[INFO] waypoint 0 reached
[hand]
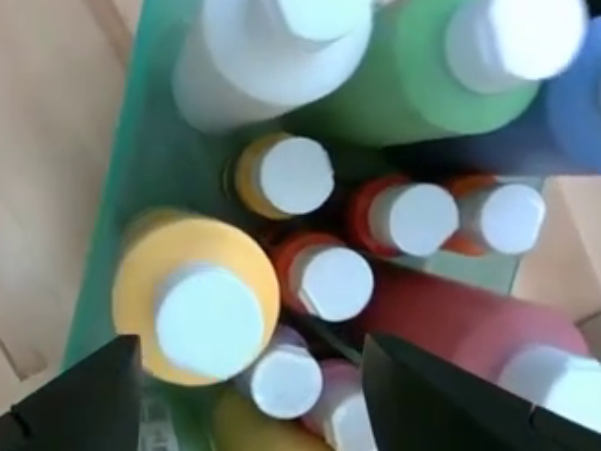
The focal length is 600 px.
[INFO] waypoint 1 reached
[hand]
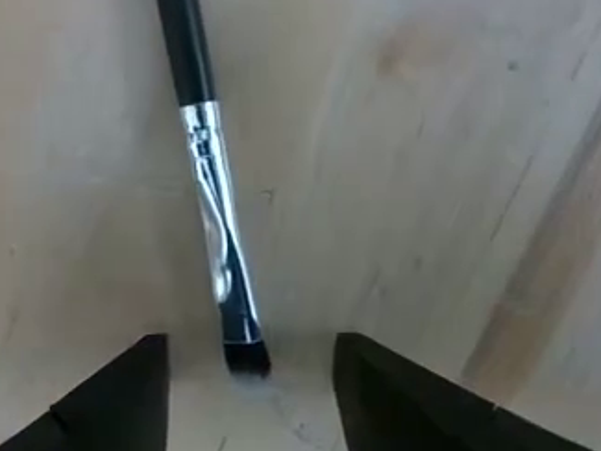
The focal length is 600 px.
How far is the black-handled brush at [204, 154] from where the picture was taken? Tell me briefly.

Approximately 8.8 cm.

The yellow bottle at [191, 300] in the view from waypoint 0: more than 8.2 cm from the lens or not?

yep

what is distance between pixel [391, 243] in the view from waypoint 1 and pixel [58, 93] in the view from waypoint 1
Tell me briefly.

About 5.5 cm apart.

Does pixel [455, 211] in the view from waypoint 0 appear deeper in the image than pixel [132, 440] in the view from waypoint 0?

yep

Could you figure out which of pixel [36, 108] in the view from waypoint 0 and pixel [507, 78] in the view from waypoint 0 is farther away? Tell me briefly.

Pixel [36, 108] in the view from waypoint 0.

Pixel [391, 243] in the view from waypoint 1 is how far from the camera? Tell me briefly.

I'd estimate 9.6 cm.

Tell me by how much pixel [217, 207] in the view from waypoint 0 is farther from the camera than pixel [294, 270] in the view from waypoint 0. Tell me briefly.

Approximately 7.5 cm.

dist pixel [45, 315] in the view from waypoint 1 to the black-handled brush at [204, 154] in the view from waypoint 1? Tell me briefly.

Just about 3.7 cm.

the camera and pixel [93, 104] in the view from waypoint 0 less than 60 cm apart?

yep

